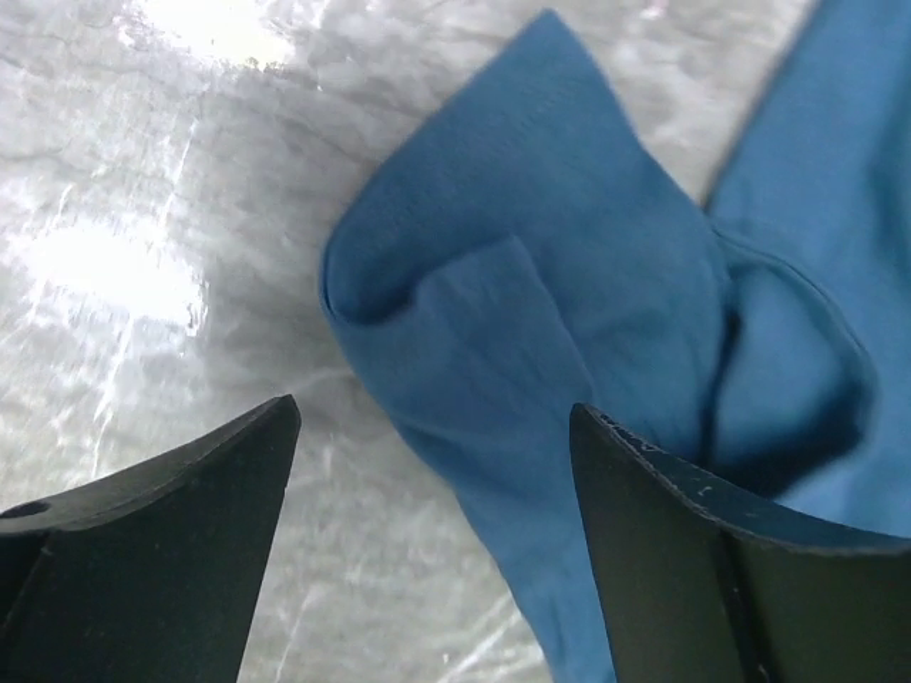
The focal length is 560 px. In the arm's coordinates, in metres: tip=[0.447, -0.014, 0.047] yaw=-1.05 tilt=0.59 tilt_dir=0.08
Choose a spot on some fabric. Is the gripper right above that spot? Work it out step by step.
Fabric: at (520, 271)
Spot straight below the gripper: (417, 383)
Error right in the image ≈ 0.031 m
Error up in the image ≈ 0.033 m
Image right, in the arm's axes = (cos(yaw), sin(yaw)) = (cos(-1.05), sin(-1.05)) = (0.498, -0.867)
Image up, in the arm's axes = (-sin(yaw), cos(yaw)) = (0.867, 0.498)
Move = error right × image right + error up × image up = 0.031 × (0.498, -0.867) + 0.033 × (0.867, 0.498) = (0.044, -0.010) m
New position = tip + move = (0.447, -0.014) + (0.044, -0.010) = (0.491, -0.024) m
Distance to move = √(0.044² + (-0.010)²) = 0.045 m
Lined up (within 0.02 m)? 0.045 ≥ 0.02, so no
